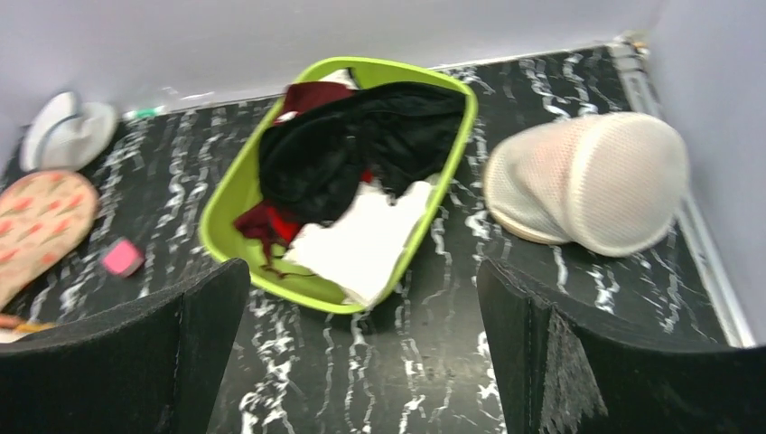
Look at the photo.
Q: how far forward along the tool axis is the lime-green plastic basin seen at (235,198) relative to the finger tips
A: Roughly 287 mm.
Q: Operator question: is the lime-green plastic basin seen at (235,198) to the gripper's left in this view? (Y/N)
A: Y
